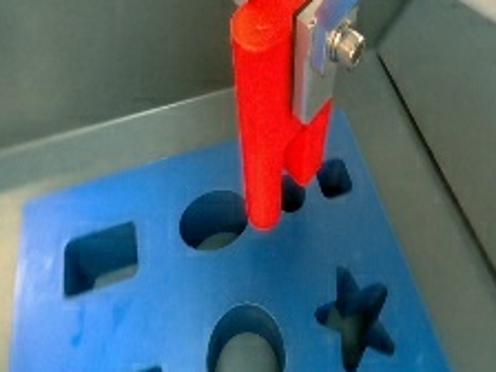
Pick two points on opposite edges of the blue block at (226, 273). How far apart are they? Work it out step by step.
Actual size ~ 23.4 cm
Opposite edges: (18, 273), (408, 273)
Apparent size = 408 - 18 = 390 px
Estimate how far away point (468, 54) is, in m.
0.294
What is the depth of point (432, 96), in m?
0.314
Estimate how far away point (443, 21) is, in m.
0.312
